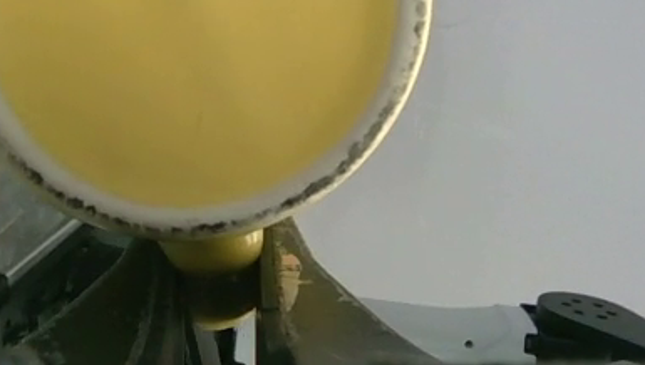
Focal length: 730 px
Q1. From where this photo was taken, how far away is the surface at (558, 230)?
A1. I'd estimate 0.763 m.

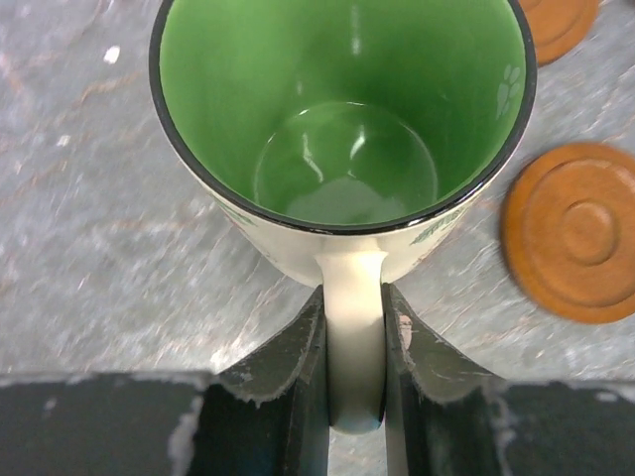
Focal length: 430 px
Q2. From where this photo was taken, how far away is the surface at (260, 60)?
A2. I'd estimate 0.159 m.

